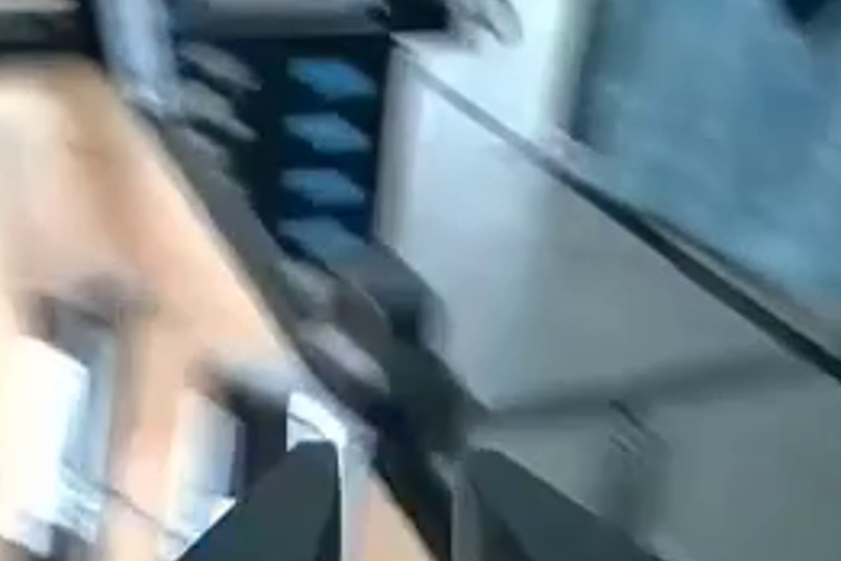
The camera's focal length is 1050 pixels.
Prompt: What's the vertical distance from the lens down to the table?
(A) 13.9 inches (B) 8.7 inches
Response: (B)

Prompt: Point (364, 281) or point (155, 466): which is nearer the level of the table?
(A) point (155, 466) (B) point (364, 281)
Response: (A)

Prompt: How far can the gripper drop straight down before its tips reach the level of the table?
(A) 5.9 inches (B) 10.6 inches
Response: (A)

